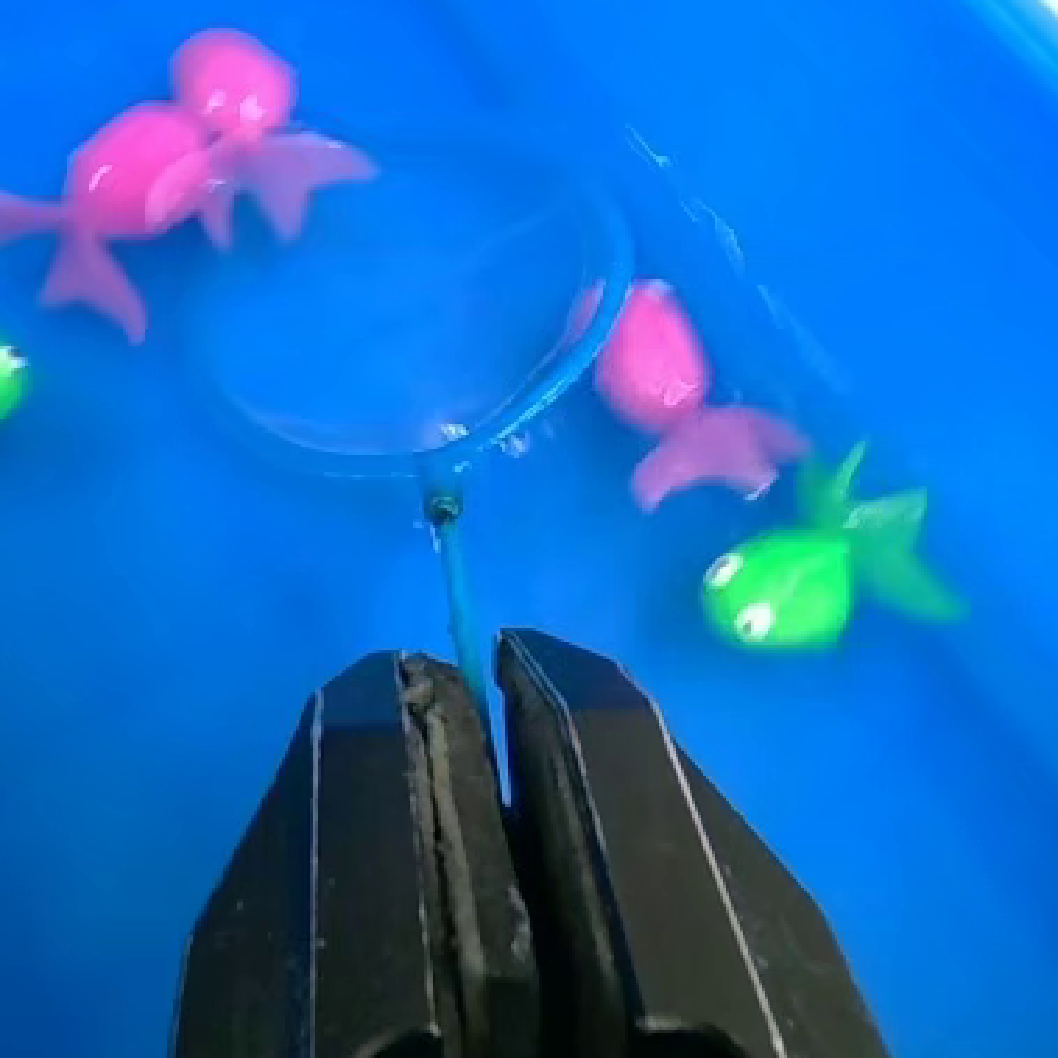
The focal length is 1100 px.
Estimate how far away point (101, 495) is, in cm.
14.6
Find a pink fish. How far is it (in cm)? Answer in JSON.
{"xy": [233, 82], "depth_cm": 15.9}
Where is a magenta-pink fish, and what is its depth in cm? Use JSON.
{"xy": [654, 375], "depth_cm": 15.3}
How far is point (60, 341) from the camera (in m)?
0.154
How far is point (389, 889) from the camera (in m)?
0.062
